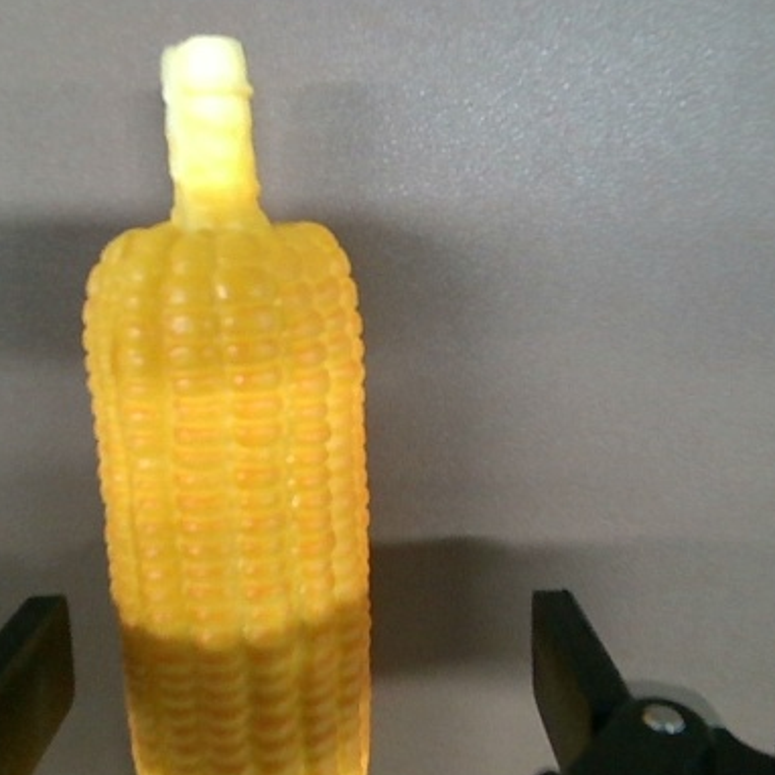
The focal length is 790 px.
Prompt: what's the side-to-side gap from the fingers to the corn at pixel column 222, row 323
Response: Left 10 mm.

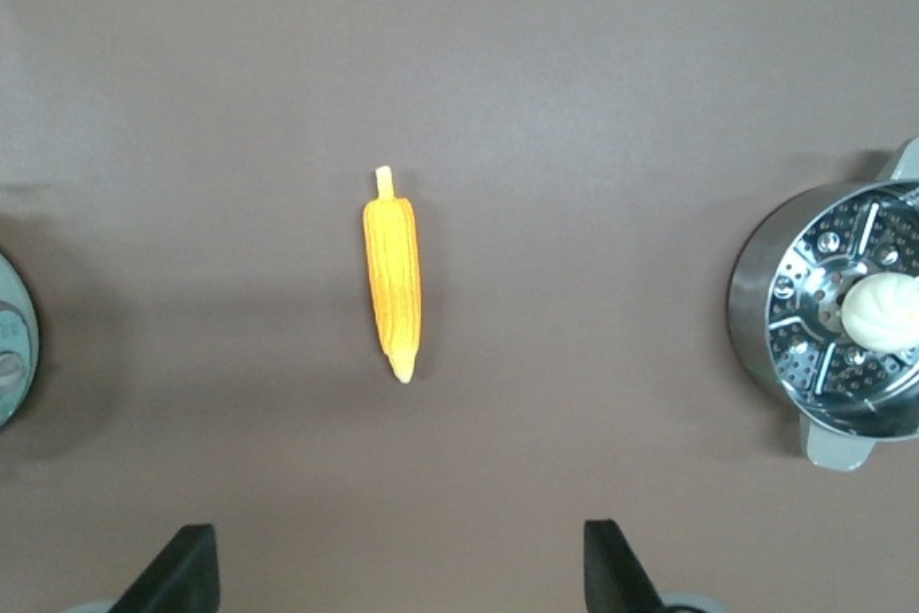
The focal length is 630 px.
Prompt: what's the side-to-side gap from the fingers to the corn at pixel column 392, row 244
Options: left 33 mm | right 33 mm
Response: left 33 mm

